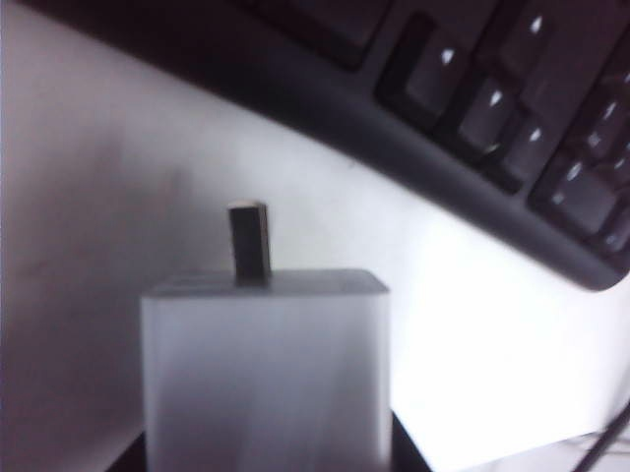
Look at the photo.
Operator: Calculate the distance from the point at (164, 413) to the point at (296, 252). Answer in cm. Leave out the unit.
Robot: 5.2
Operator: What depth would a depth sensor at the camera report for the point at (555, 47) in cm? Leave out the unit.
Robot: 10.6
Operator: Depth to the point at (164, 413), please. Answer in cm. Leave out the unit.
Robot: 7.6
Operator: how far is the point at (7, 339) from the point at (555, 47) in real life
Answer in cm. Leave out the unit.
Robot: 13.5
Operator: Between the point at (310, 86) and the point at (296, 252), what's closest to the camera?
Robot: point at (310, 86)
